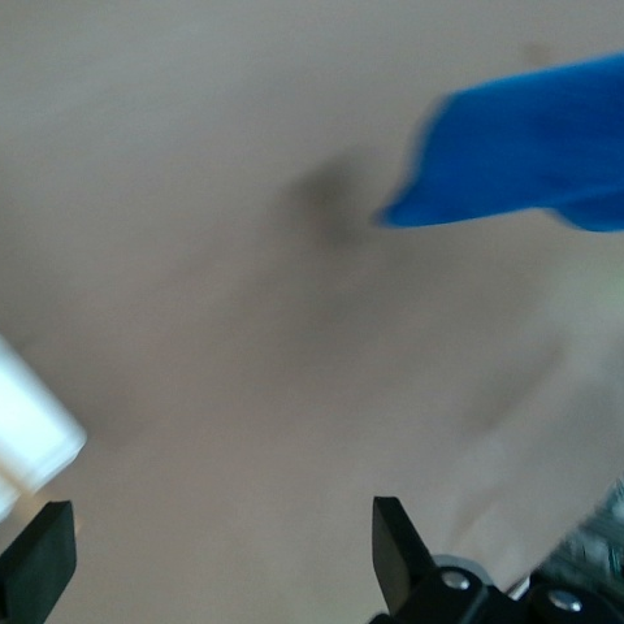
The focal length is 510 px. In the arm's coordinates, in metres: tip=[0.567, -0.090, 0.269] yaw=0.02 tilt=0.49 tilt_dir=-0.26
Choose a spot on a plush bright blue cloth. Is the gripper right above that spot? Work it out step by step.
Plush bright blue cloth: pixel (570, 139)
Spot straight below the gripper: (86, 332)
Offset right in the image ≈ 0.292 m
Offset up in the image ≈ 0.134 m
Image right, in the arm's axes = (cos(yaw), sin(yaw)) = (cos(0.02), sin(0.02)) = (1.000, 0.020)
Image up, in the arm's axes = (-sin(yaw), cos(yaw)) = (-0.020, 1.000)
Move = offset right × image right + offset up × image up = 0.292 × (1.000, 0.020) + 0.134 × (-0.020, 1.000) = (0.289, 0.140) m
Goal = tip + move = (0.567, -0.090) + (0.289, 0.140) = (0.856, 0.050) m
Length of the move = √(0.289² + 0.140²) = 0.321 m
Lined up (within 0.02 m)? 0.321 ≥ 0.02, so no
